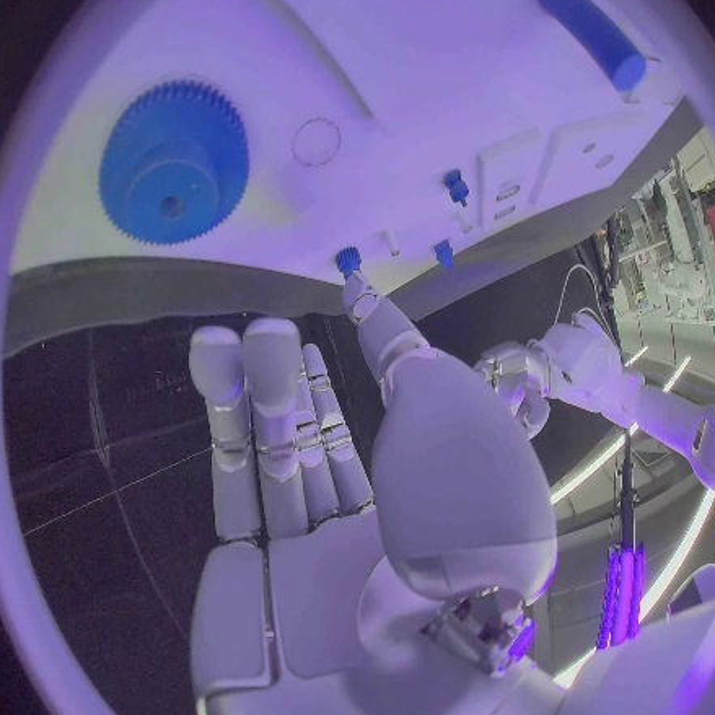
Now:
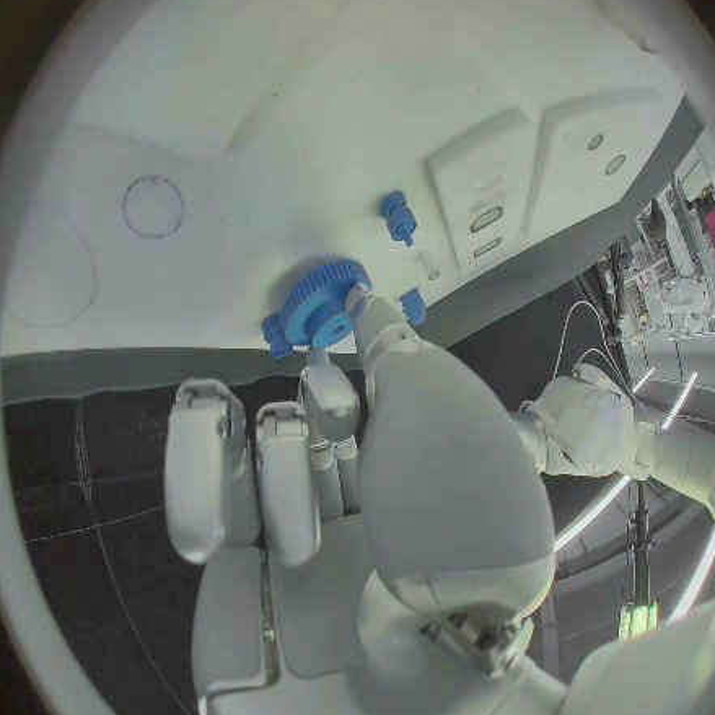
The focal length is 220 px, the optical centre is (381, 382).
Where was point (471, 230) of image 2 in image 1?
[496, 199]
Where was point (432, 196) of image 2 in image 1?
[476, 175]
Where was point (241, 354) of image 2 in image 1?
[309, 284]
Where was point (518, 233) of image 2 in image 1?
[527, 204]
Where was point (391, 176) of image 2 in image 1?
[457, 161]
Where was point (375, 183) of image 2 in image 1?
[448, 164]
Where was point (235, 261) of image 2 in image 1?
[348, 199]
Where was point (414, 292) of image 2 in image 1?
[445, 243]
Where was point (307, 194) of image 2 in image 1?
[409, 164]
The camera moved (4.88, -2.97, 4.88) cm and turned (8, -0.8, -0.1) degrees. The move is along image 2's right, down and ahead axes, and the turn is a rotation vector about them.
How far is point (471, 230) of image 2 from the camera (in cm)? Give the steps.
In image 1: (496, 199)
Lens distortion: too large to triangulate
Depth: about 12.6 cm
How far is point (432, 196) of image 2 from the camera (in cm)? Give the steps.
In image 1: (476, 175)
Lens distortion: too large to triangulate
Depth: about 9.9 cm
